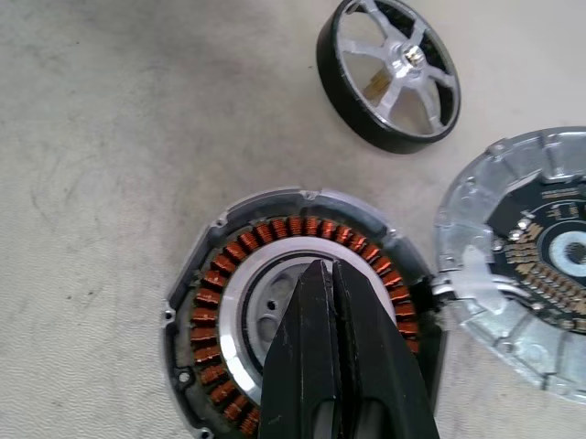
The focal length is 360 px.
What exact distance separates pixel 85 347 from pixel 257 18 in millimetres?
191

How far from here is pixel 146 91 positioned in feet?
0.556

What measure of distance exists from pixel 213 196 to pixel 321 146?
6.0 cm

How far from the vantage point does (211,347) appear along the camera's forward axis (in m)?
0.110

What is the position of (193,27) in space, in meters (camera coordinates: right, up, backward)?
(-0.052, 0.104, -0.196)

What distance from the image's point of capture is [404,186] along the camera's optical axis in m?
0.179

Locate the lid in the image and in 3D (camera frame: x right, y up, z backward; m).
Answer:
[530, 265], at (0.082, -0.017, -0.122)

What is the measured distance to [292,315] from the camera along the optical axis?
7.7 cm

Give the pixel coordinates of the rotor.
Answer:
[389,74]

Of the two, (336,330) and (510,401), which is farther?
(510,401)

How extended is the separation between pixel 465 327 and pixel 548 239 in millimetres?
42

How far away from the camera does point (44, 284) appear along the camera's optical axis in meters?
0.124

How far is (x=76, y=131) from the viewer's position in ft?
0.500

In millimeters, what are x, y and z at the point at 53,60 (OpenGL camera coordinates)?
(-110, 73, -165)

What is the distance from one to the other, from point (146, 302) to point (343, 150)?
0.114 meters

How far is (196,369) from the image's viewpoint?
10.8 centimetres

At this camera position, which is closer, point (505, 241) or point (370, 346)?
point (370, 346)

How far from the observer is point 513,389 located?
14.4 cm

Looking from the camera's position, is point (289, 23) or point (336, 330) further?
point (289, 23)
